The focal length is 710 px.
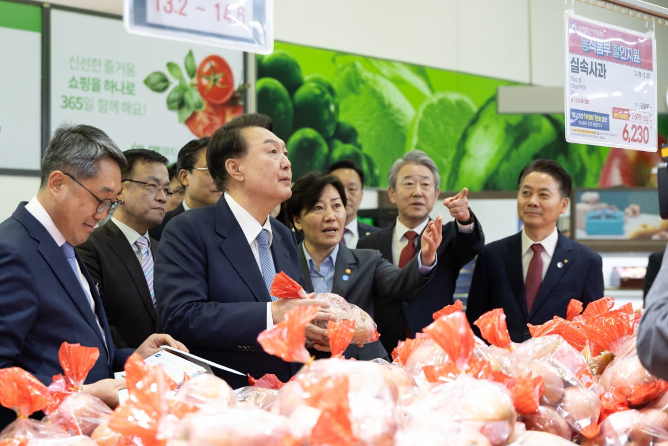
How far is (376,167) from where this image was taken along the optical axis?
6871mm

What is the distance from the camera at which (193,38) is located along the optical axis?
2.30 metres

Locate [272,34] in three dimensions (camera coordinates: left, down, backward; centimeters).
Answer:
(22, -67, -250)

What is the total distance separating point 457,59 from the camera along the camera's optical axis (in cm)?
751

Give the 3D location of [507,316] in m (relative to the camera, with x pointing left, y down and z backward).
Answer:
(-0.82, 0.44, -3.34)

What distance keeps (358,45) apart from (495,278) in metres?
3.89

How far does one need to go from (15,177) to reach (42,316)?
3.56m

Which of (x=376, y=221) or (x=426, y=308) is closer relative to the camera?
(x=426, y=308)

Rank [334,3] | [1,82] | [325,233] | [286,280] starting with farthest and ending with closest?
[334,3] → [1,82] → [325,233] → [286,280]

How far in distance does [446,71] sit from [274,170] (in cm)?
540

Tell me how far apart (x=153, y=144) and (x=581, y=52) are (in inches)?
140

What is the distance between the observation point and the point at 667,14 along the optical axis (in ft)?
9.79

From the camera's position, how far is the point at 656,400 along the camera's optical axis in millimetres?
1500

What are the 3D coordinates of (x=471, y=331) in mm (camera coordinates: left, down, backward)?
(-253, 200, -1304)

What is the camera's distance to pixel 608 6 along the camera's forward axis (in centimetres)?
277

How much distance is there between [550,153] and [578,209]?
221 centimetres

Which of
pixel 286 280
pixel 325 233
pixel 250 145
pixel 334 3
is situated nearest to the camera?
pixel 286 280

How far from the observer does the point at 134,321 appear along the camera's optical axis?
3.01m

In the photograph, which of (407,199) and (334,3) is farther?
(334,3)

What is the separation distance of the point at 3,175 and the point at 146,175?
6.82ft

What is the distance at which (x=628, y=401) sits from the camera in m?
1.50

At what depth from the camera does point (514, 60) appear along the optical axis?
7910mm

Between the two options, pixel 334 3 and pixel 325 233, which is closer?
pixel 325 233
